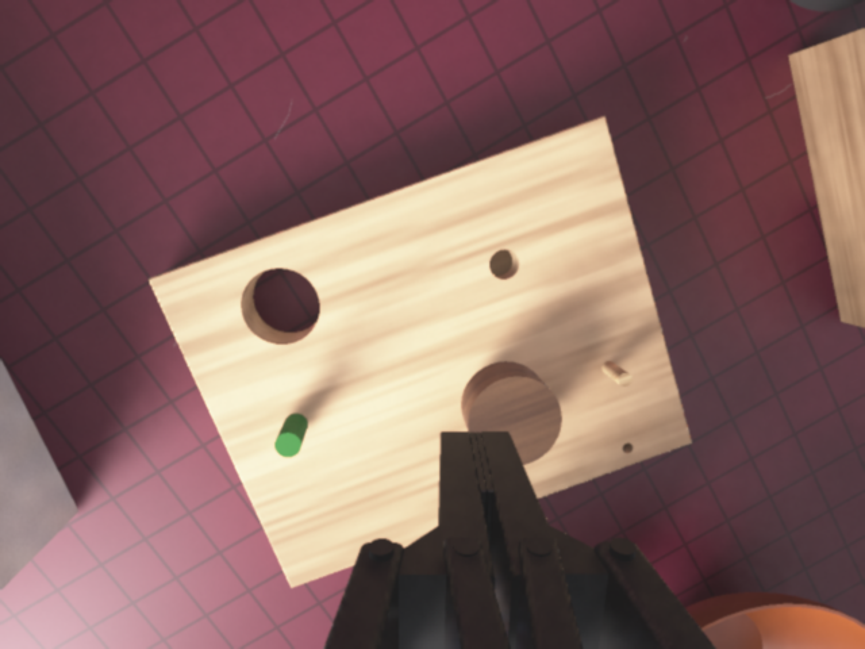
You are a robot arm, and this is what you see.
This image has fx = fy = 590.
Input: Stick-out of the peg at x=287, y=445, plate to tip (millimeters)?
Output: 18
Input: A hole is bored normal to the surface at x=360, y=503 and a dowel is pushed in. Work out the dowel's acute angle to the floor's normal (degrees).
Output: 0
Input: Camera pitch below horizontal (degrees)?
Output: 77
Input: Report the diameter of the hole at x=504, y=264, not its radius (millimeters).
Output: 11
